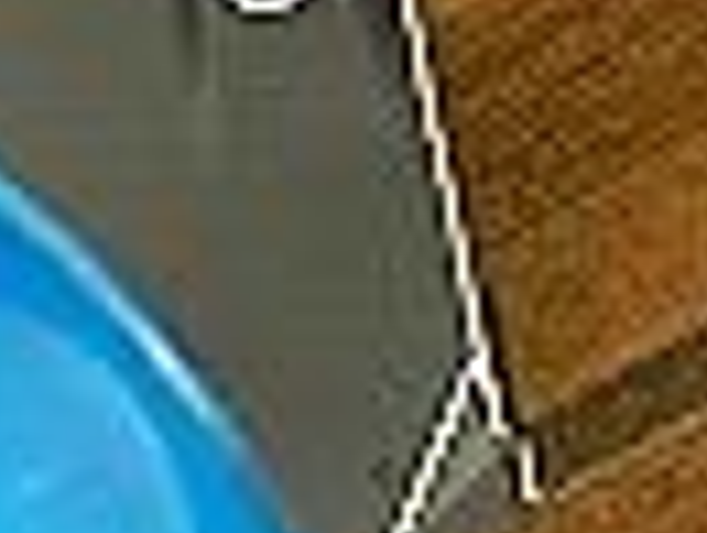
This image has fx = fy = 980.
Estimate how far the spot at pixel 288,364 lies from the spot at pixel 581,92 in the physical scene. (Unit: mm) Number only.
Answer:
352
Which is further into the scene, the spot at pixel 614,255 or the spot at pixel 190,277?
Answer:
spot at pixel 614,255
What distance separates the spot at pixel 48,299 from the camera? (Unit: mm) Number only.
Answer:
146
